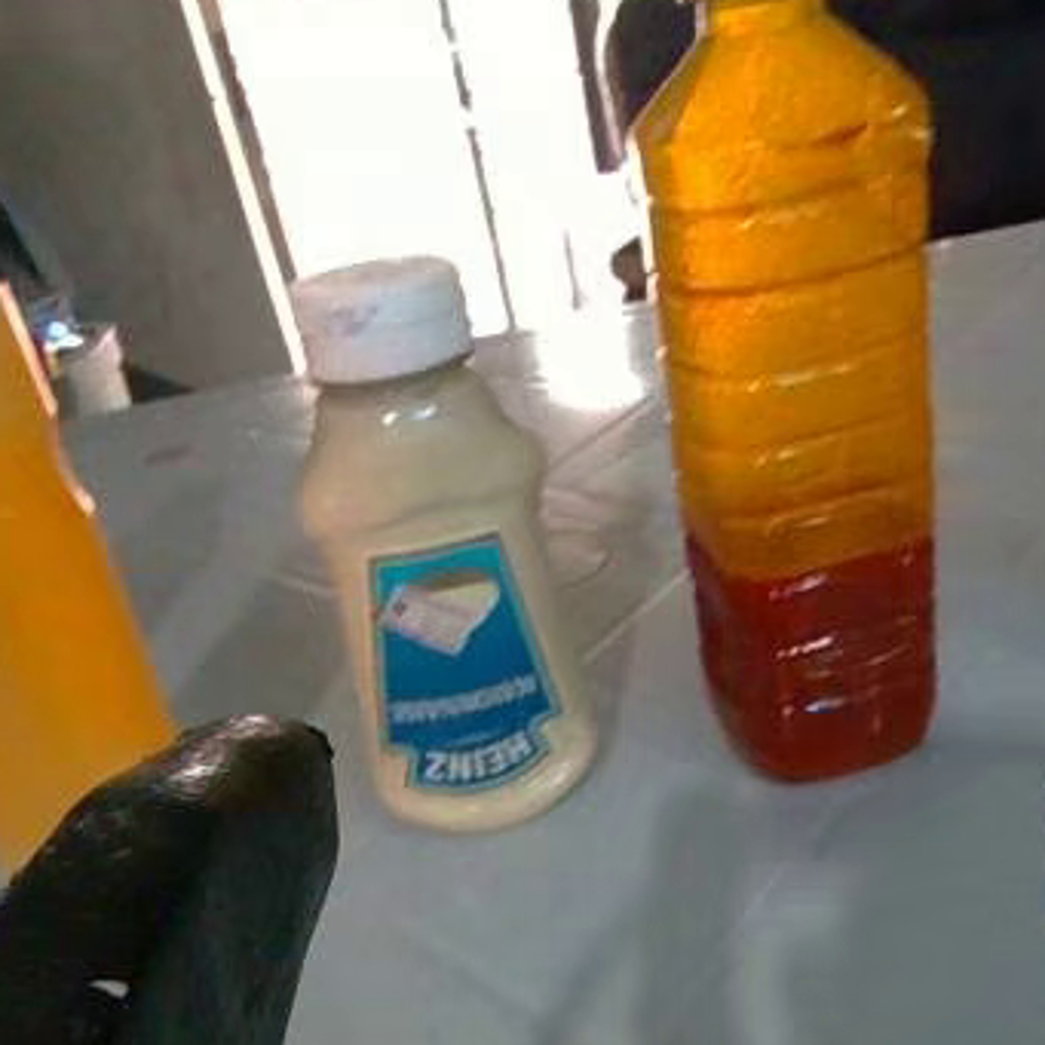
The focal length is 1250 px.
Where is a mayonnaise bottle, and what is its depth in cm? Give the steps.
Pixel: (424, 482)
Opposite edges: (379, 261), (488, 830)
Size in pixels = √((488 − 379)² + (830 − 261)²) = 579 px
Actual size ≈ 13.9 cm
Distance from the camera = focal length × actual size / size in pixels = 1250 × 13.9 / 579 = 30.0 cm
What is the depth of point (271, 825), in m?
0.085
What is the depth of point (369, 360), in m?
0.263
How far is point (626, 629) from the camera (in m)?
0.406
